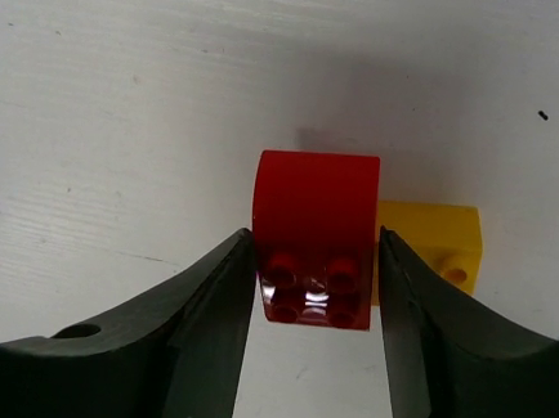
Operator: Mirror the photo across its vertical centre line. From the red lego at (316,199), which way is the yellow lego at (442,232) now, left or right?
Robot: left
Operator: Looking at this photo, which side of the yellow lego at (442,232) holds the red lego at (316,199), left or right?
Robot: left
